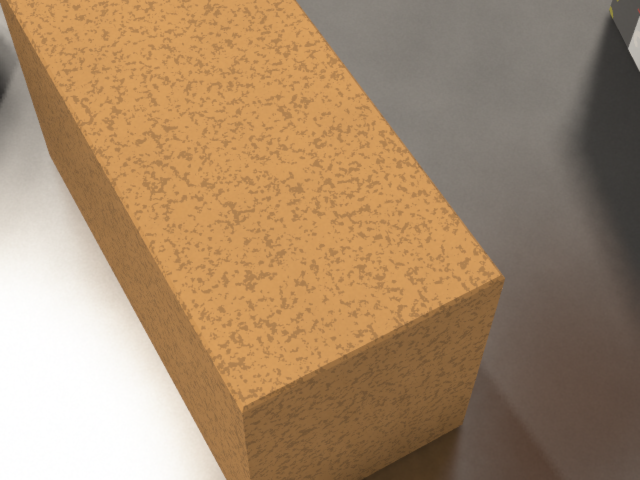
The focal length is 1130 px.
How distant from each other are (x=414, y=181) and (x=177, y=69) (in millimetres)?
66

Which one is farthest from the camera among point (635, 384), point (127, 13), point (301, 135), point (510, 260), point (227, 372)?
point (510, 260)

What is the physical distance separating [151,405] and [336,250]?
3.83 inches

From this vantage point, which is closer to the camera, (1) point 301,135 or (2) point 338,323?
(2) point 338,323

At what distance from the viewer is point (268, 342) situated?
0.239 m

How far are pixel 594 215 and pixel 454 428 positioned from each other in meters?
0.087

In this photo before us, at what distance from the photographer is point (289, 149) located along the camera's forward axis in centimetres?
26.6

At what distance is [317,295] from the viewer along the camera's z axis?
24.5 centimetres

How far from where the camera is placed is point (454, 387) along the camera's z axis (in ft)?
0.947

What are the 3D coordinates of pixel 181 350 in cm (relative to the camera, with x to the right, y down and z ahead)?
(-3.4, 2.7, 27.6)

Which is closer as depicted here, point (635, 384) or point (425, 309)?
point (425, 309)

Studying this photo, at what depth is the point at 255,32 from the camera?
0.285 meters

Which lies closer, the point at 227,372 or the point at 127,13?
the point at 227,372

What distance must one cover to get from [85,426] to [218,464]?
0.040 meters

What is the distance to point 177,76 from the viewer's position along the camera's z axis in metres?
0.277

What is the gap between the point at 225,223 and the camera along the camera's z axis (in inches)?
10.02

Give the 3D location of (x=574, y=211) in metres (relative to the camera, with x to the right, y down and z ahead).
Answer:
(0.080, -0.009, 0.357)

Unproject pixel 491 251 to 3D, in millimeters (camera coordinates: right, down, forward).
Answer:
(53, 4, 349)

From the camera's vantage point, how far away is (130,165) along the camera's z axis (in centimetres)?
26.3

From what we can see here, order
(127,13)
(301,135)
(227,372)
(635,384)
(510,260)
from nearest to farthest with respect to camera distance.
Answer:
(227,372)
(301,135)
(127,13)
(635,384)
(510,260)

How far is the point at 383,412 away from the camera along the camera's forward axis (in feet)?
0.904

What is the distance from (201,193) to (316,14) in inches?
6.29

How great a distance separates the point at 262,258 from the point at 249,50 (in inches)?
2.39
